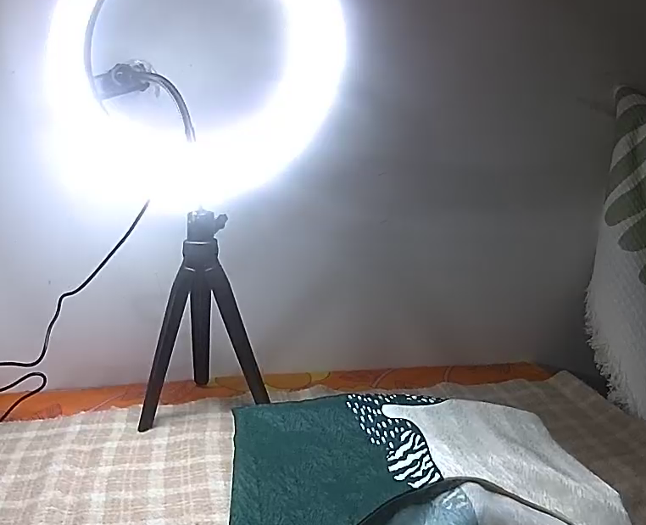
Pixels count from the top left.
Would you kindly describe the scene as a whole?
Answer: A glowing ring light on a small black tripod stands against a plain wall, with a black cable trailing to the left. In front of it, a dark green and pale patterned fabric item lies on a beige checked cloth, with an orange patterned surface showing behind. A fringed white textile with green leaf-like shapes hangs or rests at the right.
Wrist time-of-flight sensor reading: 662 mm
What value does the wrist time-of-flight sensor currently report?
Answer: 662 mm
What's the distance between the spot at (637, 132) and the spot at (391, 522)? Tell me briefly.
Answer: approx 67.9 centimeters
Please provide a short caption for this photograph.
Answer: Bright ring light beside patterned fabrics
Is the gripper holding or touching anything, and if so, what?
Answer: The gripper is not clearly visible in the photo, so no held or touched object can be confirmed.
